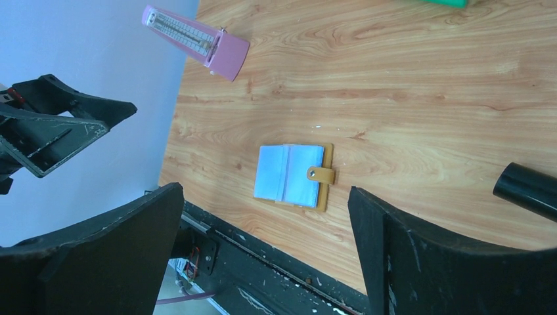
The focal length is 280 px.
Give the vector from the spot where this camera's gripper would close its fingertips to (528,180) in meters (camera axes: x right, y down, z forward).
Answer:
(0.227, 0.004, 0.095)

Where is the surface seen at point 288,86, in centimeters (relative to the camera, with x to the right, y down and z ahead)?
(2.4, -12.7, 51.3)

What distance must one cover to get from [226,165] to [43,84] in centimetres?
33.3

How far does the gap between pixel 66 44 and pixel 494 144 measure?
2.816ft

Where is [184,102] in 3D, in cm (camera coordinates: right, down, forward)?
(-25.1, -14.9, 77.7)

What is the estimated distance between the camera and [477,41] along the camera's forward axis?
31.8 centimetres

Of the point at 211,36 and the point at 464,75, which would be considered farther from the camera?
the point at 211,36

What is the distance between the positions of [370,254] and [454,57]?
0.320m

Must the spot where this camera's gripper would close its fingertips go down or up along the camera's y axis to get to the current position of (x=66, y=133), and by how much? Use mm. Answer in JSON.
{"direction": "up", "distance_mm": 42}

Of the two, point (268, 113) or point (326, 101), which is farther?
point (268, 113)

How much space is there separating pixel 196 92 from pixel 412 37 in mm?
541

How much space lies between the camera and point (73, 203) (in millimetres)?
725

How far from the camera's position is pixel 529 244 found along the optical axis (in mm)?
263

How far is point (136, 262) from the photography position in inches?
3.91

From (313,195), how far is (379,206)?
0.320 metres

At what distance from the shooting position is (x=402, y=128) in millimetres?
360

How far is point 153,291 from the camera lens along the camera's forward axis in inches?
4.45

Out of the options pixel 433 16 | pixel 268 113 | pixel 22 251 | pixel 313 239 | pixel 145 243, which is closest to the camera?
pixel 22 251

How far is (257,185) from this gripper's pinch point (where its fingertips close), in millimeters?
358

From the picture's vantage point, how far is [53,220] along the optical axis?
701 millimetres

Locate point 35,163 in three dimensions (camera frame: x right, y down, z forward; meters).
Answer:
(-0.251, 0.008, 0.291)

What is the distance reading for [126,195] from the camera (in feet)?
2.666

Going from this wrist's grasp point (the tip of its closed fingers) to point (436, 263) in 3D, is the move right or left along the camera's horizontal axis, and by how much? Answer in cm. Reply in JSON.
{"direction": "right", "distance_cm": 4.4}

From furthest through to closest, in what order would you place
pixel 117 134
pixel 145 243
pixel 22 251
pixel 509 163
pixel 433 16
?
1. pixel 117 134
2. pixel 433 16
3. pixel 509 163
4. pixel 145 243
5. pixel 22 251

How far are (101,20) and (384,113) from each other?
73.3 cm

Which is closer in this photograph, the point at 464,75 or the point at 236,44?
the point at 464,75

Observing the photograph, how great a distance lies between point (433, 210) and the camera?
0.322 meters
